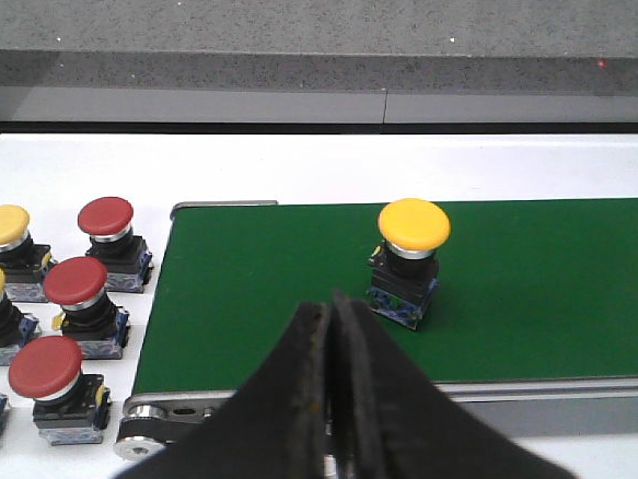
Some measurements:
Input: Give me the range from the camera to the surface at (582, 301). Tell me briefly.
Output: From where the picture was taken, the surface at (582, 301) is about 0.343 m away.
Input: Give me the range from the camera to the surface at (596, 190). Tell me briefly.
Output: From where the picture was taken, the surface at (596, 190) is about 0.520 m away.
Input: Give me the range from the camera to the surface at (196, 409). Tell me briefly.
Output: From where the picture was taken, the surface at (196, 409) is about 0.304 m away.
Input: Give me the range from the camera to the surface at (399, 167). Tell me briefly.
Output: From where the picture was taken, the surface at (399, 167) is about 0.546 m away.
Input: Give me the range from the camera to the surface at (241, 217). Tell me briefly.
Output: From where the picture was taken, the surface at (241, 217) is about 0.398 m away.
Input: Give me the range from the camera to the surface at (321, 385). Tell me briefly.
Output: From where the picture was taken, the surface at (321, 385) is about 0.081 m away.
